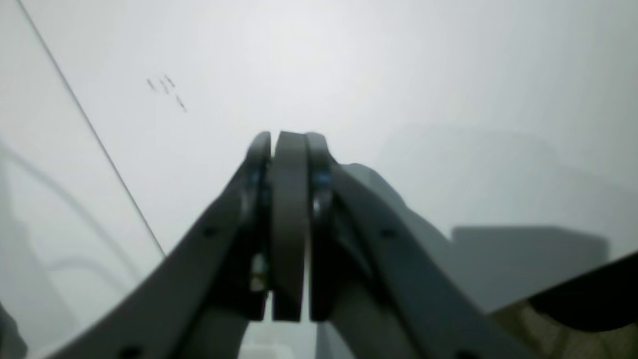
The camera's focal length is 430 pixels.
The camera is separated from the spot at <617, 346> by 90.6cm.
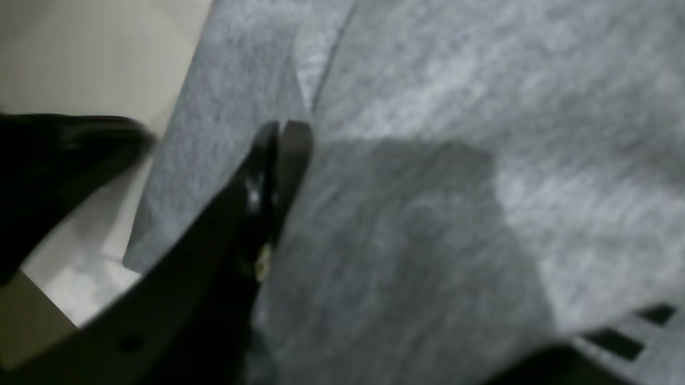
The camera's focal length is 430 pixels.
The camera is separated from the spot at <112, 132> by 21.0cm.
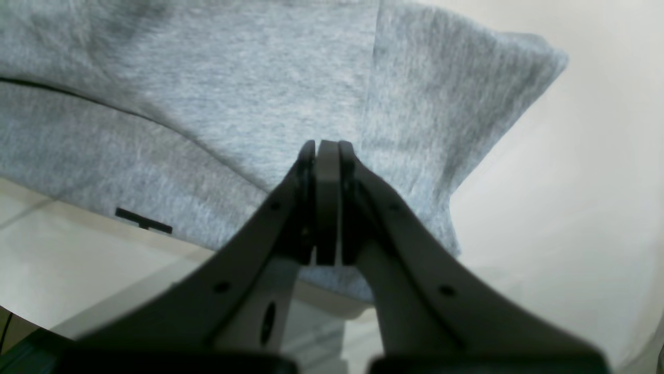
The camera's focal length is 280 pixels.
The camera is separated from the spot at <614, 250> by 23.0cm.
